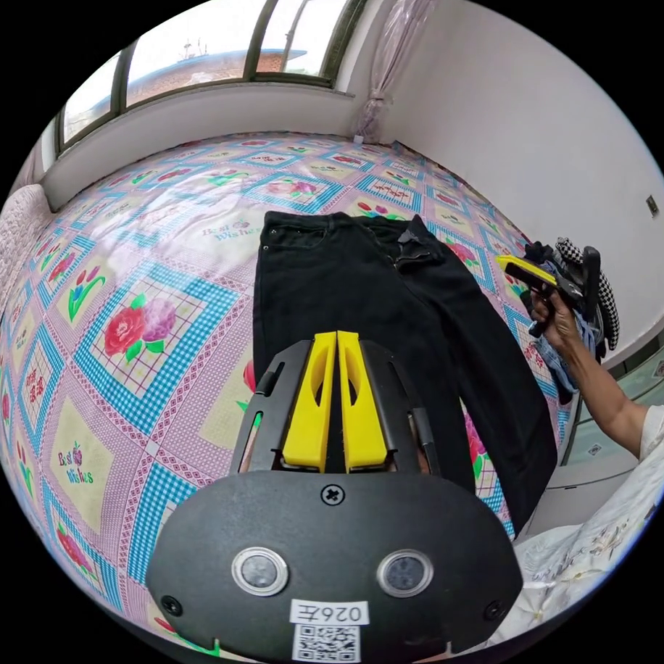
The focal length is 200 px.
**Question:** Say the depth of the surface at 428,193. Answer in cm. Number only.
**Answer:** 79.3

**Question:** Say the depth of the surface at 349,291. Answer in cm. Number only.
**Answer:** 33.8

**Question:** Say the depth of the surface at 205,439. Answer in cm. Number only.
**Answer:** 20.5

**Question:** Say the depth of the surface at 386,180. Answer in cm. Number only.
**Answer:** 73.8

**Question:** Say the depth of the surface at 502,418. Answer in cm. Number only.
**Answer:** 25.9

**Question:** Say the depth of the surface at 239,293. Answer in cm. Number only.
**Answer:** 31.7

